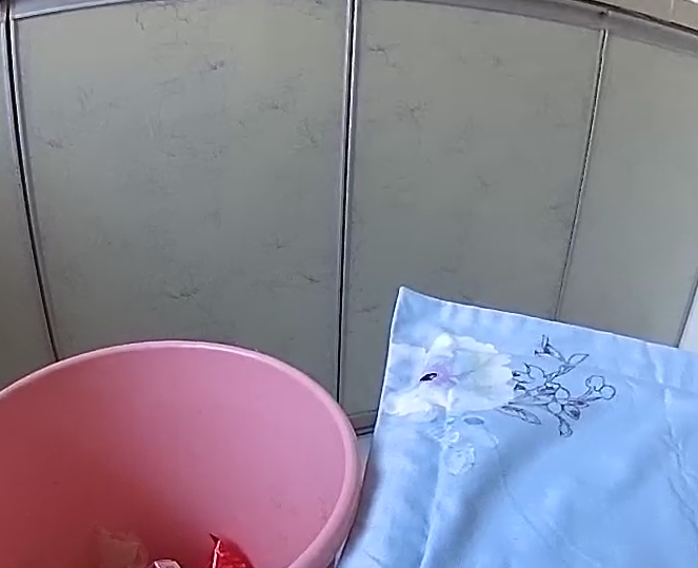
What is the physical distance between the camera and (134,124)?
711 mm

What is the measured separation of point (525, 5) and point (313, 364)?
599 mm

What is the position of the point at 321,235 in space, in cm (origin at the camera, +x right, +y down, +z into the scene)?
(-3.6, -6.5, 86.2)

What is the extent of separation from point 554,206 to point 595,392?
66.8cm

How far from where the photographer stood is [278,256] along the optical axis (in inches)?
33.47

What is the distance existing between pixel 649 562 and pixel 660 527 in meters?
0.026

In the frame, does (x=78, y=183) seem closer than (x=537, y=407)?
No

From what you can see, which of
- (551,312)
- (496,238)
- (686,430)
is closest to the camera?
(686,430)

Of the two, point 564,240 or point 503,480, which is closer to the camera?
point 503,480

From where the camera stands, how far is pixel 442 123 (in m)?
0.859

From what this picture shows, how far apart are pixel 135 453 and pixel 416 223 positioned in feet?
1.951

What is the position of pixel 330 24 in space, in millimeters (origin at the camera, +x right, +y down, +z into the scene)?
(-23, -318, 748)

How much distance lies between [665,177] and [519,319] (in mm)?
792

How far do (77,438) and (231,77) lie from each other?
0.493 m

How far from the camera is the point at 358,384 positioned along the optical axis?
0.990 meters

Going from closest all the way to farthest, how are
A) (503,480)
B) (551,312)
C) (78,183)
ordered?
(503,480) < (78,183) < (551,312)

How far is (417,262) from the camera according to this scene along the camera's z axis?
938mm

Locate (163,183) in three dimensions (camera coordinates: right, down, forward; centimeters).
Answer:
(-21.7, -12.7, 75.4)

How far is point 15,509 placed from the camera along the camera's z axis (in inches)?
13.16

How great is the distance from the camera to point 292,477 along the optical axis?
36.5 cm

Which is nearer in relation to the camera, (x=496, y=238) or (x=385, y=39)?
(x=385, y=39)

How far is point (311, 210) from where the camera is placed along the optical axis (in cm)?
84.3

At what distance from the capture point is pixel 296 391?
351 mm
